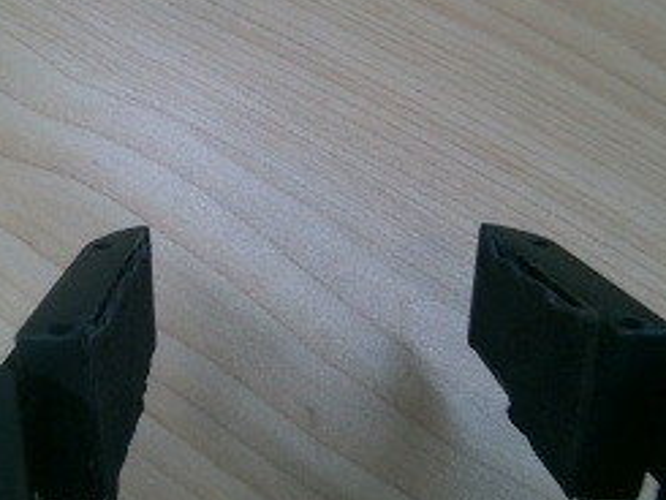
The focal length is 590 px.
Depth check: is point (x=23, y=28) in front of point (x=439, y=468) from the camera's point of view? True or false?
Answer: False.
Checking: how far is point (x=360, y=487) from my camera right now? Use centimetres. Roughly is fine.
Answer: I'd say 11 centimeters.
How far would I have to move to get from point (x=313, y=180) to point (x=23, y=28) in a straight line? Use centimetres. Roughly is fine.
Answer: Around 9 centimeters.
